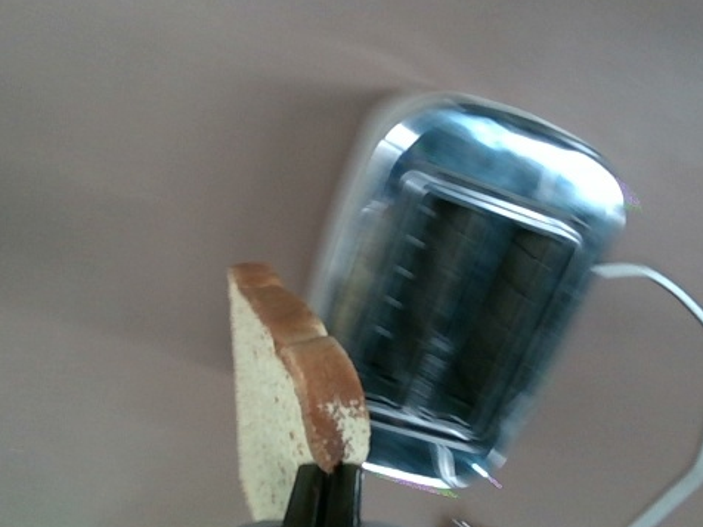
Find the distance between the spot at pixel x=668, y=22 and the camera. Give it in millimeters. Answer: 470 mm
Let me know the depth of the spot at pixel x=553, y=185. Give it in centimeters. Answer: 32.7 cm
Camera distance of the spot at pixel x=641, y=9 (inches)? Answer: 18.4 in
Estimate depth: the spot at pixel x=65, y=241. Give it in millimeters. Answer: 511 mm
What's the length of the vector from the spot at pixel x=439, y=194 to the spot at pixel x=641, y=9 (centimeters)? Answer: 29.0 cm
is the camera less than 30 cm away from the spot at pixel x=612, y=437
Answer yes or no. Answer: No
